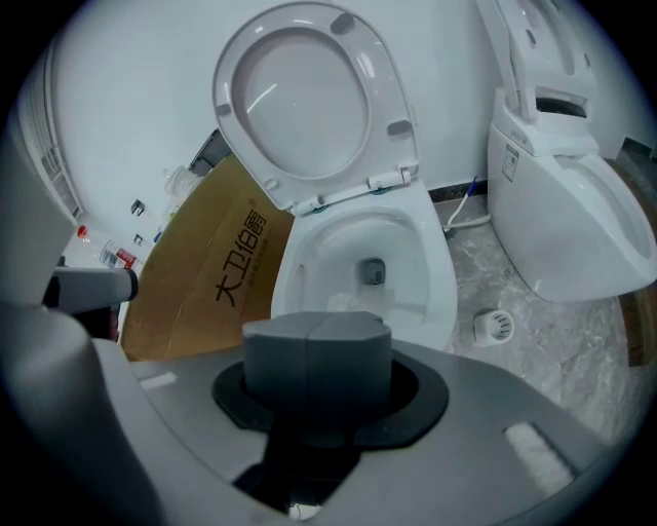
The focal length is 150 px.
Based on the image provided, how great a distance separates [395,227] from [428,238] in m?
0.121

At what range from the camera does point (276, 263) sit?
58.3 centimetres

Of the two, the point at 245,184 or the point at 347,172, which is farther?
the point at 245,184

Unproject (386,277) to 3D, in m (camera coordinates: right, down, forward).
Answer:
(0.157, 0.049, 0.418)

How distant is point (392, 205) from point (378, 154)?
10.6cm

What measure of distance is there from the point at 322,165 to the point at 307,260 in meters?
0.230

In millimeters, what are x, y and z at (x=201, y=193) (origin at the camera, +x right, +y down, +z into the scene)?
(-373, -193, 352)

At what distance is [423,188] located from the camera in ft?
0.912

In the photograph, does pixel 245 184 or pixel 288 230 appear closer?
pixel 245 184

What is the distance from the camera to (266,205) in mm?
573

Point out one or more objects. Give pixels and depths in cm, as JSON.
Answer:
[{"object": "bowl", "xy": [440, 276], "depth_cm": 19.3}]

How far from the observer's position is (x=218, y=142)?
1.244ft

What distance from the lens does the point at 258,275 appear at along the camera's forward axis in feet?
1.645

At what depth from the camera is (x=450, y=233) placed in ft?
1.859

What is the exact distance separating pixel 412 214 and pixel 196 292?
21.05 inches

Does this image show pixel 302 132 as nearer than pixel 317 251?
Yes

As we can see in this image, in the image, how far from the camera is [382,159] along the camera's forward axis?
0.856 feet

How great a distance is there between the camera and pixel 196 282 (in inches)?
12.94
